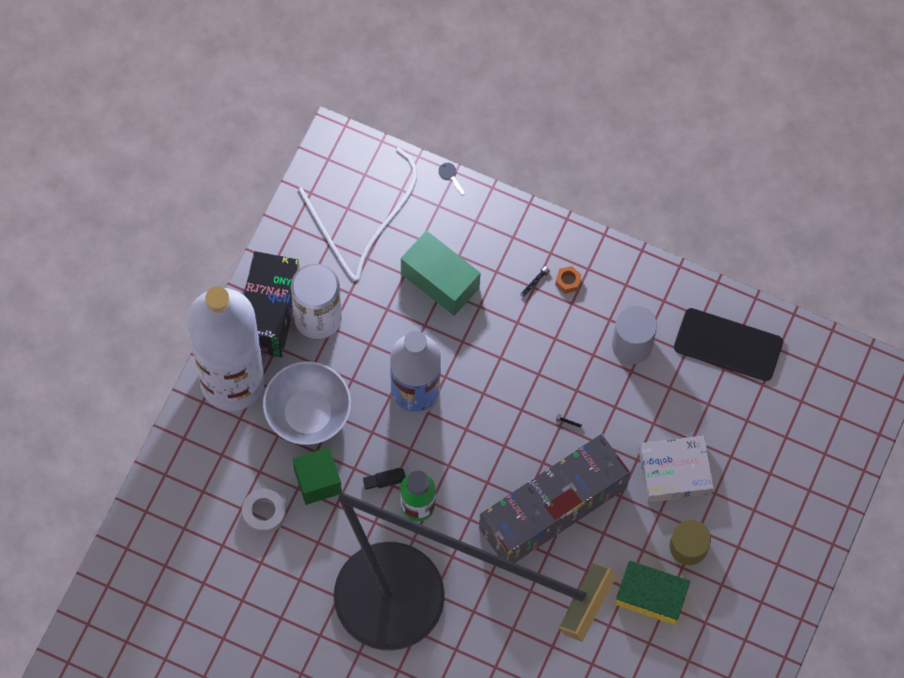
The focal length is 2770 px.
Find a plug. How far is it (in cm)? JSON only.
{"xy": [384, 478], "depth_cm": 373.9}
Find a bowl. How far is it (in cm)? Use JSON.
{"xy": [307, 403], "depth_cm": 379.1}
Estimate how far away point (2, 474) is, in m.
4.66
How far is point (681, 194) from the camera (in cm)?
485.6
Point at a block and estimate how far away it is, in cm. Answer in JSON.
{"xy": [440, 272], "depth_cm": 380.5}
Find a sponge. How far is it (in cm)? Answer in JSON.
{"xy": [652, 592], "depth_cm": 367.3}
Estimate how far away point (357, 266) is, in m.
3.87
